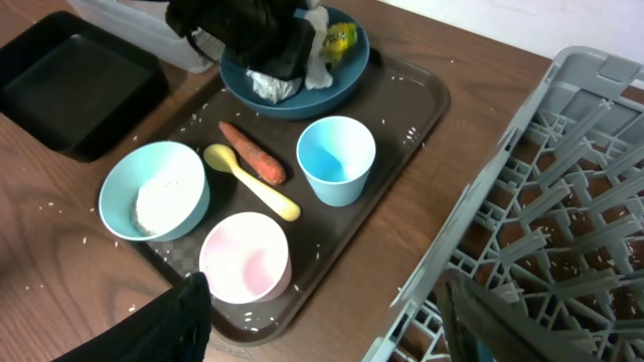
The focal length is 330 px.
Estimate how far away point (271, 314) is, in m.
0.330
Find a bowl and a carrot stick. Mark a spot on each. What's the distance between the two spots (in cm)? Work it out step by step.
Bowl: at (164, 164), depth ≈ 40.0 cm
Carrot stick: at (263, 162), depth ≈ 38.4 cm
Difference across the image ≈ 12.4 cm
Depth difference = 40.0 − 38.4 = 1.6 cm
Distance = √(difference across the image² + depth difference²) = √(12.4² + 1.6²) = 12.5 cm
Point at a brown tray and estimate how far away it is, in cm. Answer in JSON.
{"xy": [398, 102], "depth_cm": 43.8}
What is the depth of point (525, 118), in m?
0.295
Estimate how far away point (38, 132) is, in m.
0.473
